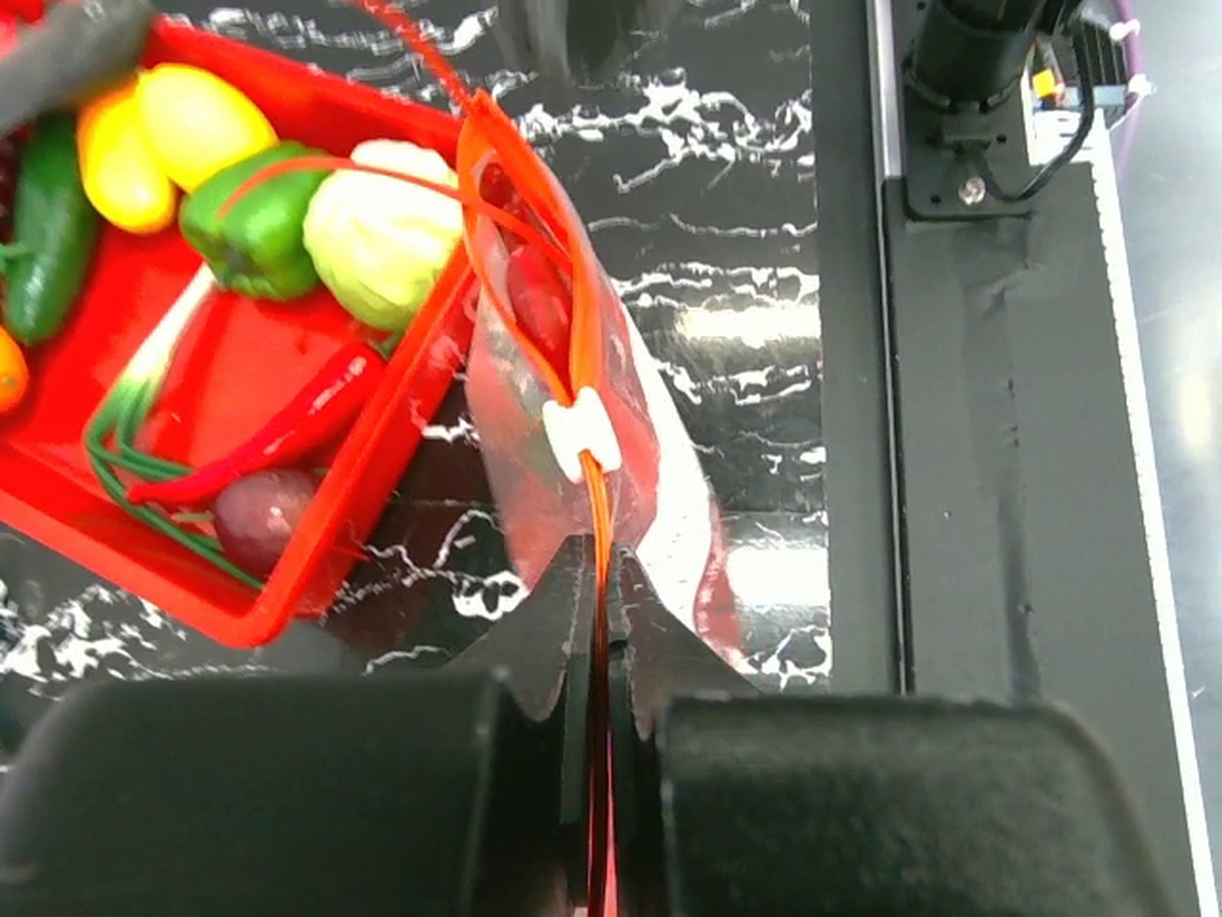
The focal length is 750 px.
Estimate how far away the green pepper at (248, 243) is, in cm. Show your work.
Physical size ≈ 7.8 cm
Opposite edges: (245, 293), (255, 156)
Apparent size = √((255 − 245)² + (293 − 156)²) = 137 px
Distance from the camera = focal length × physical size ÷ apparent size = 750 × 7.8 ÷ 137 = 42.7 cm
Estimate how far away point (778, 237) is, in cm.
44.9
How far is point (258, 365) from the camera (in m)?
0.462
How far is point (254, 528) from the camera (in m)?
0.370
